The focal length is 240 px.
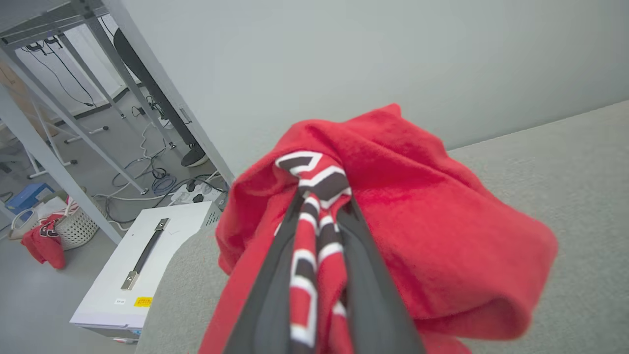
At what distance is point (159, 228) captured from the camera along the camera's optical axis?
67.3 cm

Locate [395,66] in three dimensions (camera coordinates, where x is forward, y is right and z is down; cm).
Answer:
(44.7, 15.4, -19.3)

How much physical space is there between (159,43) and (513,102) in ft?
2.35

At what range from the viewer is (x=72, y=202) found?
35.76 inches

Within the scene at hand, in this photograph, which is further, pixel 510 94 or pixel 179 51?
pixel 510 94

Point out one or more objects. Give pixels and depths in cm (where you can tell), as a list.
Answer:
- white basket (74, 228): 90.4 cm
- white box (147, 246): 62.8 cm
- garment (417, 221)
- plain wall (392, 59): 43.9 cm

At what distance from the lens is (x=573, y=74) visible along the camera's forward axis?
1.589 ft

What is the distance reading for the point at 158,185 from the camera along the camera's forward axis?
113.8 cm

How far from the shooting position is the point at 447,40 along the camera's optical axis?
42.3 centimetres

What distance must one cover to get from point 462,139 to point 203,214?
716 mm

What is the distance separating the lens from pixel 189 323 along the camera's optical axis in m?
0.26

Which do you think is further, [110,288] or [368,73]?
[110,288]

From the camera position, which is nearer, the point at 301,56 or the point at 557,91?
the point at 301,56

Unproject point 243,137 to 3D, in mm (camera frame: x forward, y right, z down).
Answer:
(531, -156, -69)

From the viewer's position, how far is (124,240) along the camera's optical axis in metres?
0.67

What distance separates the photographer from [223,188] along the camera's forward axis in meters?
0.95

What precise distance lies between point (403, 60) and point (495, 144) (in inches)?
8.56

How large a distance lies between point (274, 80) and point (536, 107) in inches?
23.31
